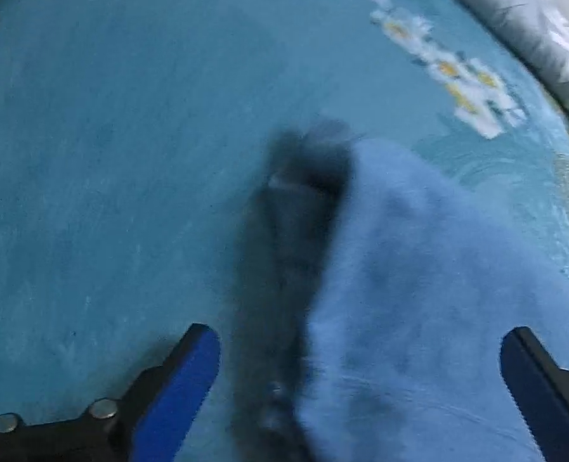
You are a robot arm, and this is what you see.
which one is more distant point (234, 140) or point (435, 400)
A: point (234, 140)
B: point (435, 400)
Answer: A
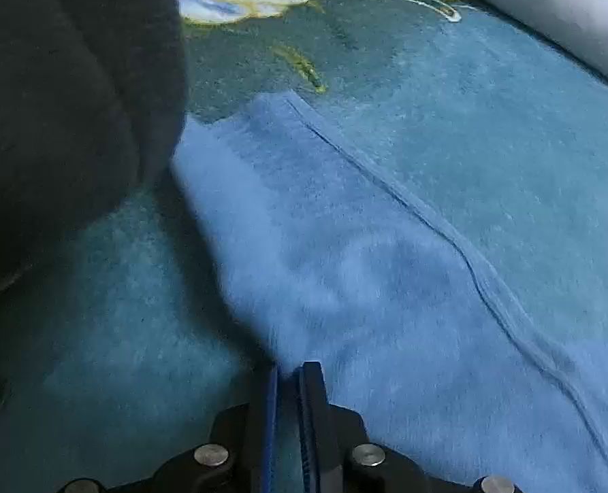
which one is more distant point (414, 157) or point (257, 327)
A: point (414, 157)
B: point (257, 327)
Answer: A
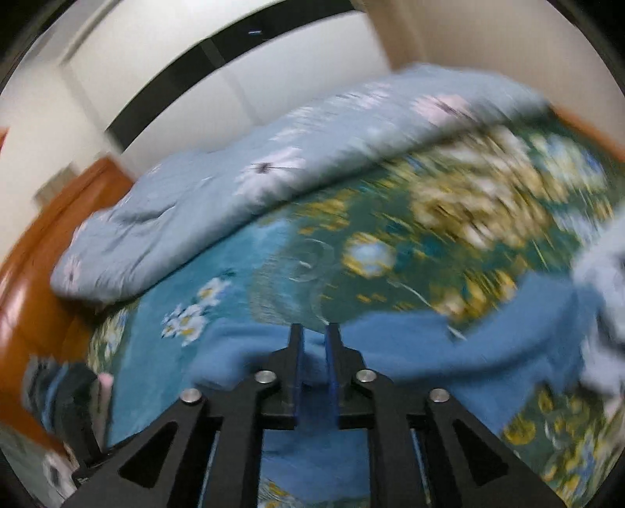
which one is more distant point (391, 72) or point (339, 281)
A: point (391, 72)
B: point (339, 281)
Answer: A
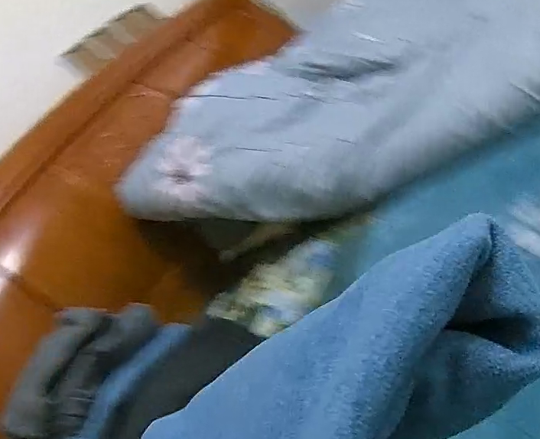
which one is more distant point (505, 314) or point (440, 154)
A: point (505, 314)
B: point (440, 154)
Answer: B
